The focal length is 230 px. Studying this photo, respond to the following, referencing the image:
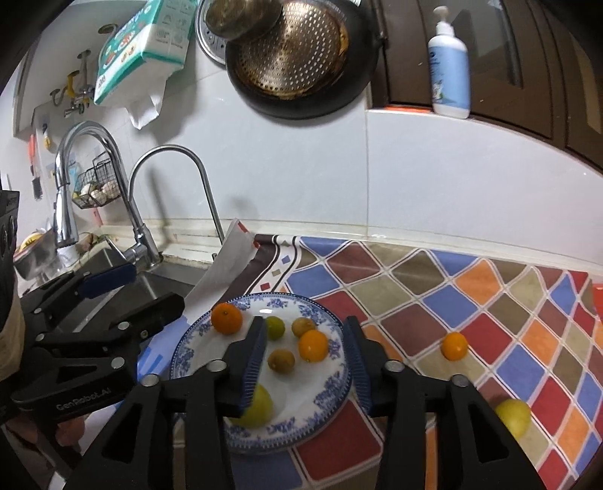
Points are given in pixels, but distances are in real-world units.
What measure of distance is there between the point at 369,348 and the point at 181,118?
49.5 cm

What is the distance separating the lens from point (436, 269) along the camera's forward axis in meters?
0.324

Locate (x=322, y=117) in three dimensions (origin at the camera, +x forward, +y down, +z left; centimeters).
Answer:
(29.2, -20.5, -2.6)

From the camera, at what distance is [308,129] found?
1.017 ft

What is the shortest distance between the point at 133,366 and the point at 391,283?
1.109ft

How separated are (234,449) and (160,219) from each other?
0.590 m

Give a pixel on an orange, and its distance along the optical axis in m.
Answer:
[226, 318], 0.271 m

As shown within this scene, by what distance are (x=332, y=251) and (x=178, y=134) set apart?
39.3cm

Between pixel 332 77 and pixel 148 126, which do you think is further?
pixel 148 126

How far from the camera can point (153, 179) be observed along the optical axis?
47.5 centimetres

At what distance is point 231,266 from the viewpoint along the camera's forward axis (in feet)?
1.232

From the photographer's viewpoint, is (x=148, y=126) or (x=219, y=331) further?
(x=148, y=126)

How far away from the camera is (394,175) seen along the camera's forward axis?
1.009 feet

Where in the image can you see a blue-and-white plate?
(331, 392)

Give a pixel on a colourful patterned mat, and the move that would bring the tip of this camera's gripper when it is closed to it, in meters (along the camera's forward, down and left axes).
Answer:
(452,301), offset (0.160, 0.026, -0.216)

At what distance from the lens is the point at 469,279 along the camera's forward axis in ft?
0.991

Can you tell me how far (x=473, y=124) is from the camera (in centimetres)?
21.7

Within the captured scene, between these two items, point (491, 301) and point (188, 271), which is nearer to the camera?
point (491, 301)

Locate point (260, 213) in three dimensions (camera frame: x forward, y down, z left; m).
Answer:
(0.430, -0.086, 0.084)

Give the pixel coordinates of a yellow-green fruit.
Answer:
(513, 416)

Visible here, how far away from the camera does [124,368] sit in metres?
0.069

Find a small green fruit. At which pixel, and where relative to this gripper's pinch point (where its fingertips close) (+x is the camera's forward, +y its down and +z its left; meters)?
(275, 327), offset (0.140, 0.046, 0.037)
